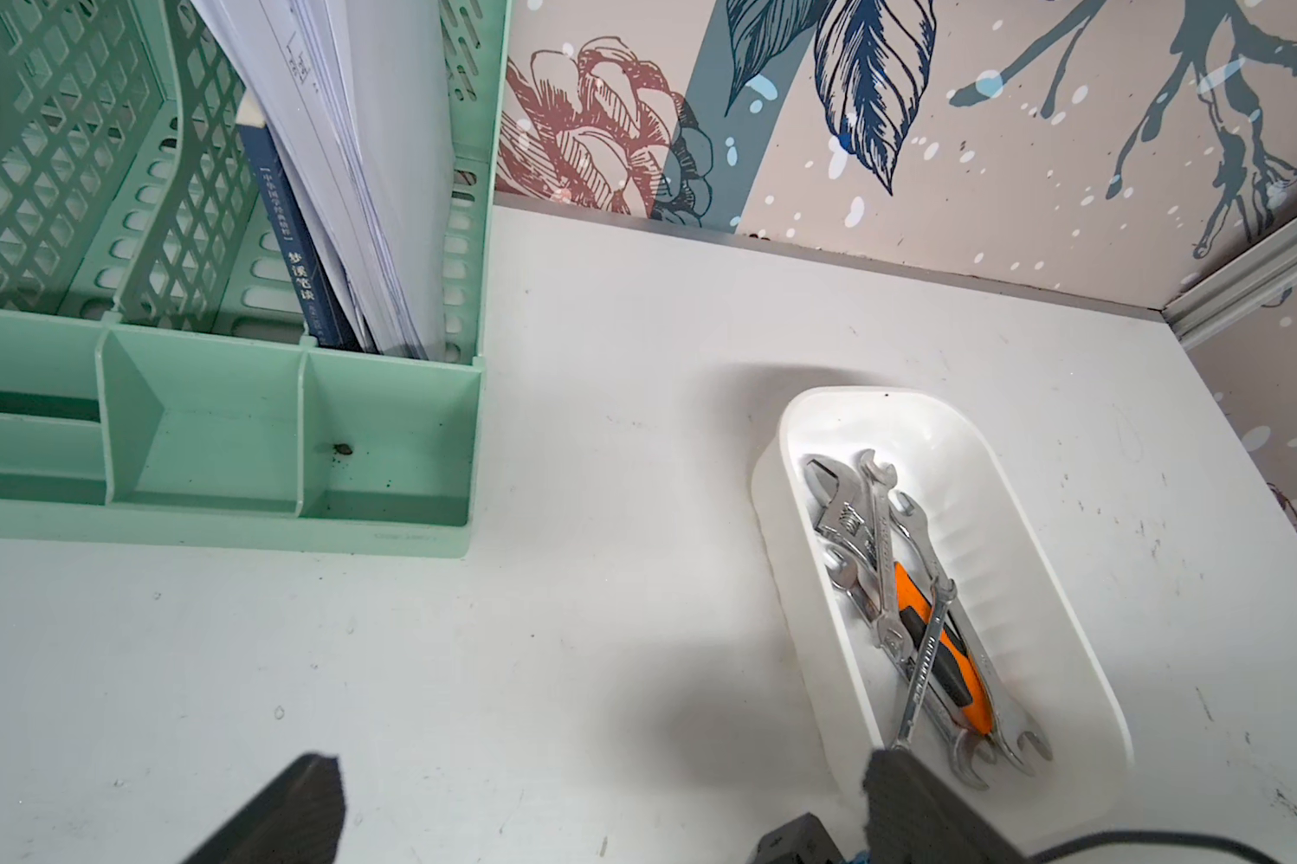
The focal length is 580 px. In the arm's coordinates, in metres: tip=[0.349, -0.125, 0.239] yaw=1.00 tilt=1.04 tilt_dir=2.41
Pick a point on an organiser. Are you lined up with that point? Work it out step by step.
Organiser: at (59, 370)
Going straight down, the gripper lands at: (485, 807)
Offset right in the image ≈ -0.223 m
Offset up in the image ≈ 0.168 m
Image right, in the arm's axes = (cos(yaw), sin(yaw)) = (cos(1.00), sin(1.00)) = (0.540, 0.841)
Image up, in the arm's axes = (-sin(yaw), cos(yaw)) = (-0.841, 0.540)
Move = offset right × image right + offset up × image up = -0.223 × (0.540, 0.841) + 0.168 × (-0.841, 0.540) = (-0.262, -0.097) m
Goal = tip + move = (0.349, -0.125) + (-0.262, -0.097) = (0.087, -0.222) m
Distance to move = √((-0.262)² + (-0.097)²) = 0.279 m
Lined up (within 0.02 m)? 0.279 ≥ 0.02, so no
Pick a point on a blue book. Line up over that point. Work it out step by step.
Blue book: at (325, 316)
Going straight down, the gripper lands at: (485, 807)
Offset right in the image ≈ -0.101 m
Offset up in the image ≈ 0.186 m
Image right, in the arm's axes = (cos(yaw), sin(yaw)) = (cos(1.00), sin(1.00)) = (0.540, 0.841)
Image up, in the arm's axes = (-sin(yaw), cos(yaw)) = (-0.841, 0.540)
Move = offset right × image right + offset up × image up = -0.101 × (0.540, 0.841) + 0.186 × (-0.841, 0.540) = (-0.211, 0.015) m
Goal = tip + move = (0.349, -0.125) + (-0.211, 0.015) = (0.138, -0.110) m
Distance to move = √((-0.211)² + 0.015²) = 0.212 m
Already lined up (within 0.02 m)? 0.212 ≥ 0.02, so no
